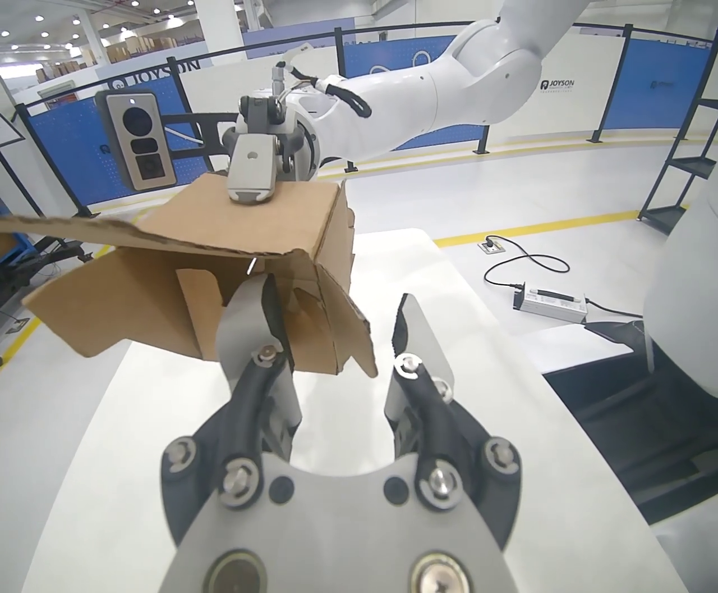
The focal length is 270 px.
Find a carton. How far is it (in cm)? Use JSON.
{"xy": [163, 289], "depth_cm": 12.1}
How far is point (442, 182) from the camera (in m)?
2.430
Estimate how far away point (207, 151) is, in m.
0.228
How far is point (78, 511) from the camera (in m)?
0.253
